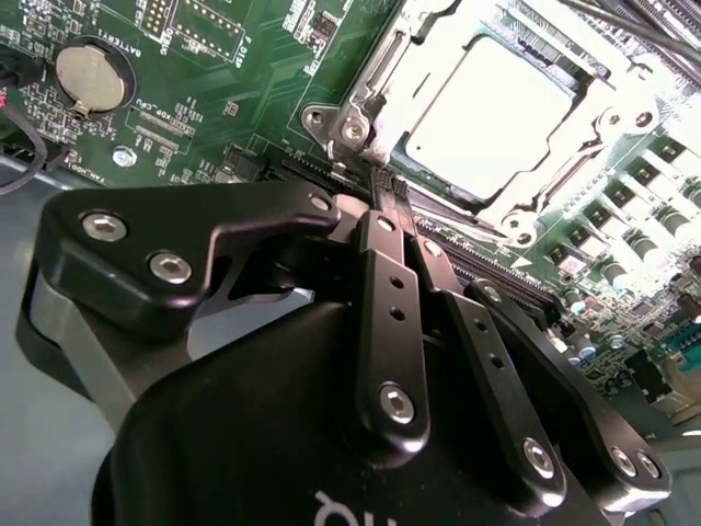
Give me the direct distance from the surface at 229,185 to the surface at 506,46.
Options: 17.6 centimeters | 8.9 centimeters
8.9 centimeters
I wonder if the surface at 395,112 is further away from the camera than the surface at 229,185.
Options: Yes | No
Yes
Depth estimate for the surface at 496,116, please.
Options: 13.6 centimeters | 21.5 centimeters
13.6 centimeters
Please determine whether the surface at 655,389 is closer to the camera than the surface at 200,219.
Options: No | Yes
No
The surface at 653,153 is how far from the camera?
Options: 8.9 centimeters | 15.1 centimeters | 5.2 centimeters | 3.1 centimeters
15.1 centimeters
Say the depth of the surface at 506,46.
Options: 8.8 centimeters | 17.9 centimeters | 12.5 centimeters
12.5 centimeters
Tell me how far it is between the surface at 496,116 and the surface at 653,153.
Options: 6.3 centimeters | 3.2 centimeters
6.3 centimeters
